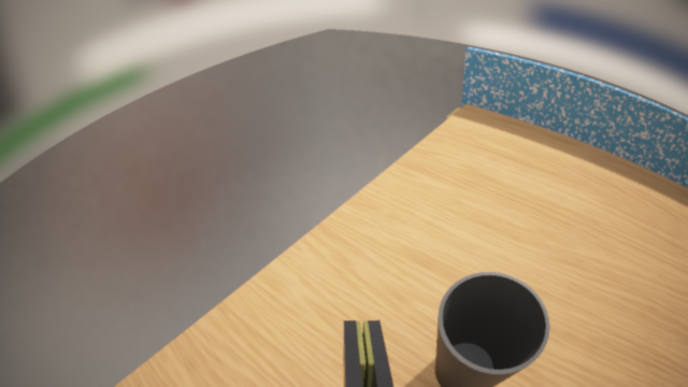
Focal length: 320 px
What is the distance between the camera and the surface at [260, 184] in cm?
174.1
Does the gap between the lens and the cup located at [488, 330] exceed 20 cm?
Yes.
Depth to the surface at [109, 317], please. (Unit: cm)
106.8
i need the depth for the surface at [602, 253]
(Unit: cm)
31.9
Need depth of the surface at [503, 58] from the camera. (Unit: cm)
56.6
